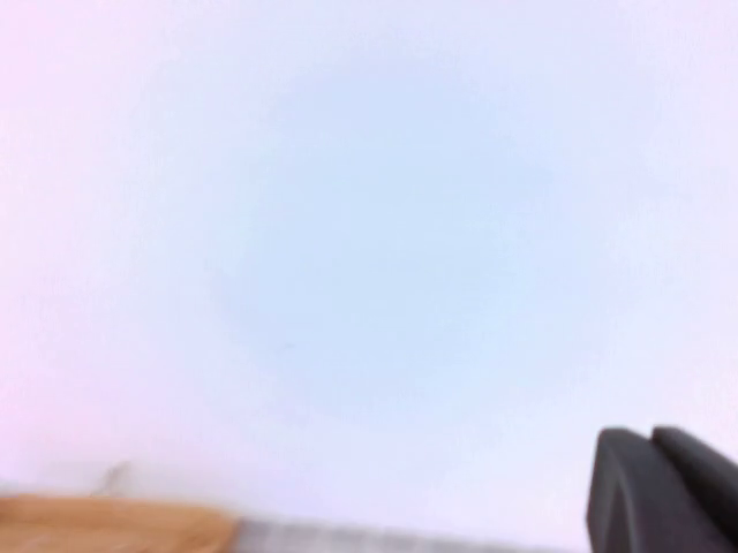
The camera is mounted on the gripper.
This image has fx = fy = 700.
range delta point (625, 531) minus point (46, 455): -631 millimeters
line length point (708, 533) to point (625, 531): 17 millimeters
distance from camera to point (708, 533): 83 millimeters
